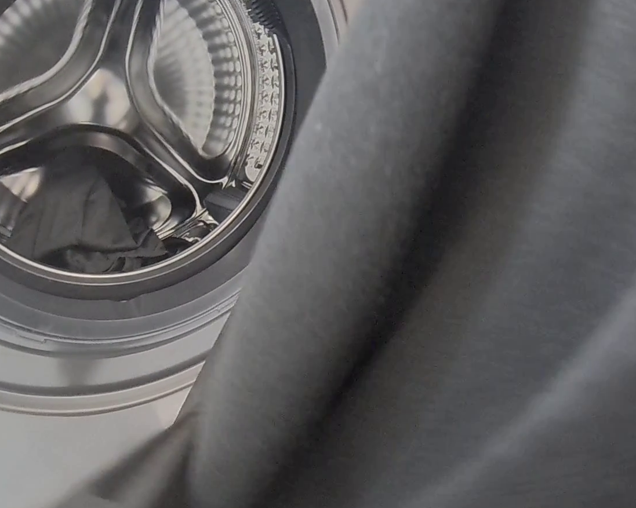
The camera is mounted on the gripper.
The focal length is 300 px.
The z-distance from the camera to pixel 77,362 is 0.178 m.
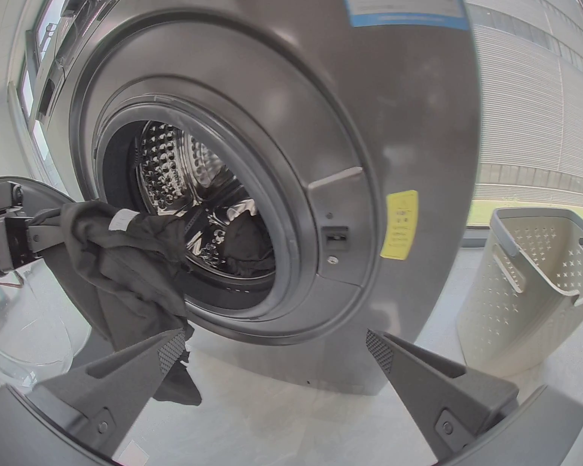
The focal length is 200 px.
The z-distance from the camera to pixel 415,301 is 0.160 m.
